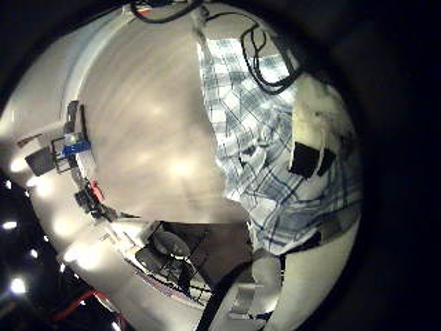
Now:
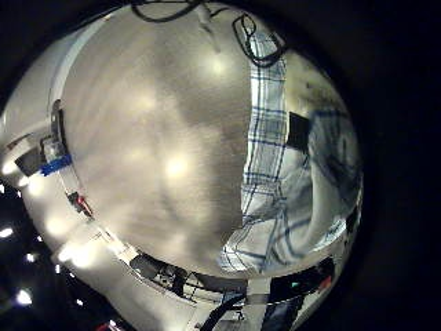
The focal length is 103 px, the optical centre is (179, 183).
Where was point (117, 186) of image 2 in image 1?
[137, 143]
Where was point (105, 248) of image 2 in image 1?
[112, 250]
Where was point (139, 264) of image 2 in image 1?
[145, 256]
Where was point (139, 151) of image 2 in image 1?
[156, 110]
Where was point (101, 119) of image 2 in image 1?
[130, 100]
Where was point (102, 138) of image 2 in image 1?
[130, 111]
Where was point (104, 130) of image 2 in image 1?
[132, 106]
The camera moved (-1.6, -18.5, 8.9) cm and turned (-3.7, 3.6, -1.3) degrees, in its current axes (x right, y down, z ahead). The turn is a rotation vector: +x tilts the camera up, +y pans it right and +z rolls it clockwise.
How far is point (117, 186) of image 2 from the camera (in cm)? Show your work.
Same point in image 1: (137, 143)
Lens distortion: too large to triangulate
Depth ≈ 24.3 cm
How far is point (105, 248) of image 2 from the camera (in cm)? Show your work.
Same point in image 1: (112, 250)
Lens distortion: too large to triangulate
Depth ≈ 303.7 cm
